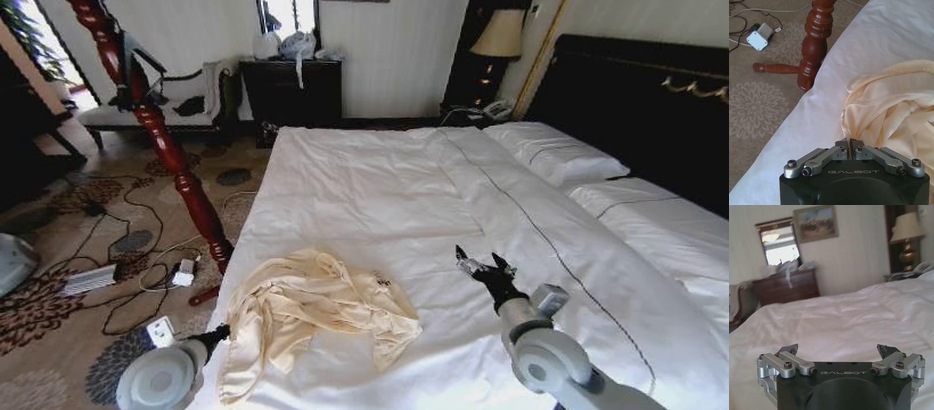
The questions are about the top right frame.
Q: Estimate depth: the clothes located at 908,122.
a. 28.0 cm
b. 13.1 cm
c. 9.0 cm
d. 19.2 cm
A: a
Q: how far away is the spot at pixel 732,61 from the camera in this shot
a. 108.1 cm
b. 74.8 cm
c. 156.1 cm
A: a
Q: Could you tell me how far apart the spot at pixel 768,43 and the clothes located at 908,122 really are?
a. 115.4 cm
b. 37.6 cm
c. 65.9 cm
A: a
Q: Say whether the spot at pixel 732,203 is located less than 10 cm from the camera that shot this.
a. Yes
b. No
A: b
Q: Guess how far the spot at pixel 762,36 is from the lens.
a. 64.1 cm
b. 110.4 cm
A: b
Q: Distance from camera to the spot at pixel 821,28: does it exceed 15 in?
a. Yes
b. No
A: a
